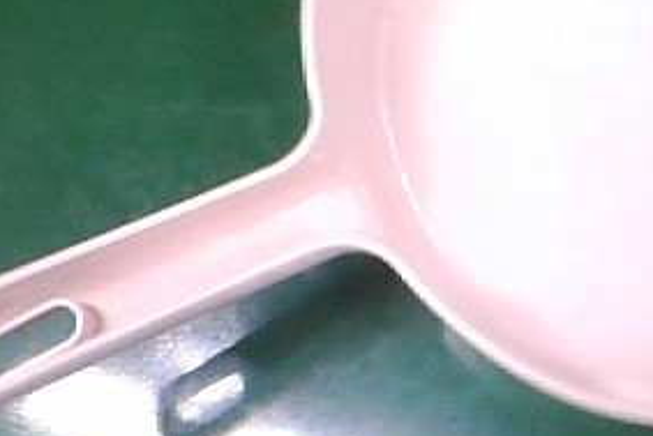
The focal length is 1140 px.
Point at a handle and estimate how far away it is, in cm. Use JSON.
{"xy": [111, 291], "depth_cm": 29.6}
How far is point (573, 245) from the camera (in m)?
0.347
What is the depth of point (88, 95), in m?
0.404
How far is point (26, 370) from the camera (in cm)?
28.6
